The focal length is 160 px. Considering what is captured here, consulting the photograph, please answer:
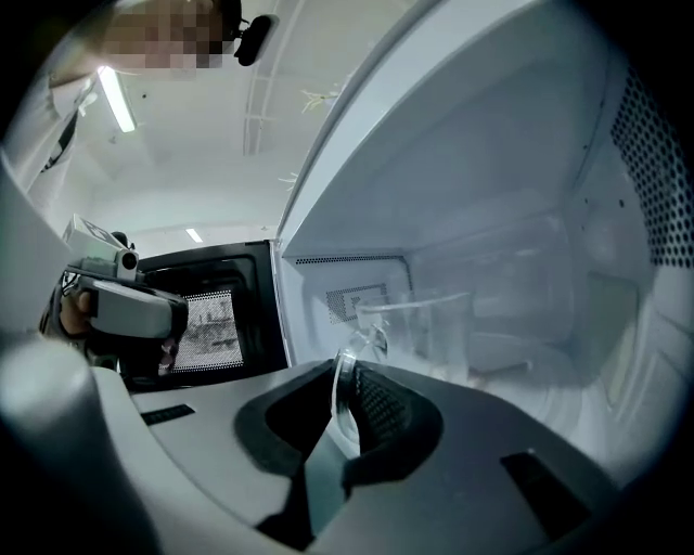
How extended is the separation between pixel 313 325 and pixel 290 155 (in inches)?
125.84

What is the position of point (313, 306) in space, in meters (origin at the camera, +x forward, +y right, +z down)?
(0.230, -0.047, 0.041)

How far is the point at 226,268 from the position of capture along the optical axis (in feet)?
0.613

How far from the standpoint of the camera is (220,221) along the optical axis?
6.708 feet

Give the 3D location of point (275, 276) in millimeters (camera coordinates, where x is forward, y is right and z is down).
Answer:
(205, -93, -1)

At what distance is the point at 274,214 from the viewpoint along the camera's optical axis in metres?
2.441

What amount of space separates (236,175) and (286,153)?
91.7 cm

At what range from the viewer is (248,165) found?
211.5 centimetres

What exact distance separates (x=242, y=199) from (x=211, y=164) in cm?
82.1

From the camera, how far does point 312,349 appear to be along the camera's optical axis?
0.730 feet

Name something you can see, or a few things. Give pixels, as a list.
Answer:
- handle [344, 384]

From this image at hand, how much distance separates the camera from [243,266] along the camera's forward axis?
7.77 inches

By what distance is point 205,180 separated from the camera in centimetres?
183.5

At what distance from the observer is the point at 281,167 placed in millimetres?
2359

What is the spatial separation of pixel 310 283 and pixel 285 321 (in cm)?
6.3
